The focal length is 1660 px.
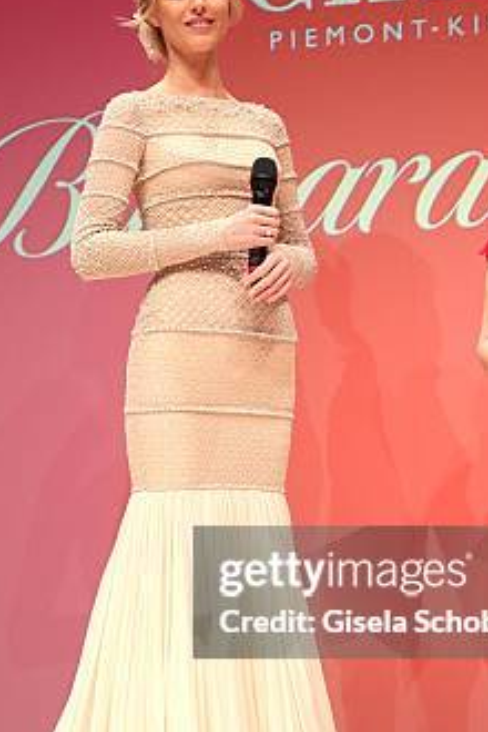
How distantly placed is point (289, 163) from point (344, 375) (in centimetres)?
73

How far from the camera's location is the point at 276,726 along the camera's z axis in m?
3.11

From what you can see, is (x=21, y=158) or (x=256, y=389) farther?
(x=21, y=158)

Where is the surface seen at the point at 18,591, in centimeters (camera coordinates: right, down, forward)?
(-55, 56, 412)

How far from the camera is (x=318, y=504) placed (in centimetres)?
394

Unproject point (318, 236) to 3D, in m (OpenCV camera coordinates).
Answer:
(0.18, -0.31, 4.00)

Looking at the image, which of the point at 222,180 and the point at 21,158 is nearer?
the point at 222,180

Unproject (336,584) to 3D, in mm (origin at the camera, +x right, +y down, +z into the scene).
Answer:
(210, 498, 3780)

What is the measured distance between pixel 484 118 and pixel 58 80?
108 cm

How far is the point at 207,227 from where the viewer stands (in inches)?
124

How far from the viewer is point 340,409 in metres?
3.96

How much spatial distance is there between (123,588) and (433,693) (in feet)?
3.36

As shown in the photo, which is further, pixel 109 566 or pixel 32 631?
pixel 32 631

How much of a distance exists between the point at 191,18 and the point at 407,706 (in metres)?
1.67

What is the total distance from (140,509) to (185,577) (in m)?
0.16

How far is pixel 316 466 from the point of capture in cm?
396

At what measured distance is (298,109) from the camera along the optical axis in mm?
4029

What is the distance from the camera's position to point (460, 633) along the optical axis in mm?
3892

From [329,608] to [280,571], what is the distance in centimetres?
56

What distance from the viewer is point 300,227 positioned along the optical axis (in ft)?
11.1

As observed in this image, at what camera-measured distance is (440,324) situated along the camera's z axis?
3909 mm
